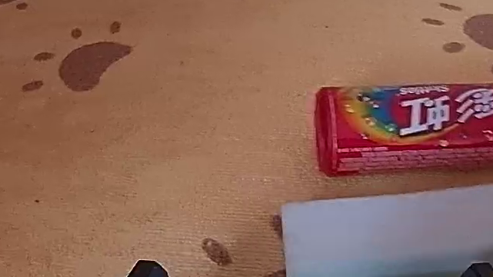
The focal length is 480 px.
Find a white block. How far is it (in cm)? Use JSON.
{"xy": [355, 246], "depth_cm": 13.8}
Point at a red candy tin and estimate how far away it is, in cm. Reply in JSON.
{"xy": [368, 128], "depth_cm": 15.8}
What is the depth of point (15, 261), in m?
0.144
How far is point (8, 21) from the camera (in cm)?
26.5
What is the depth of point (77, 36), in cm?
24.6
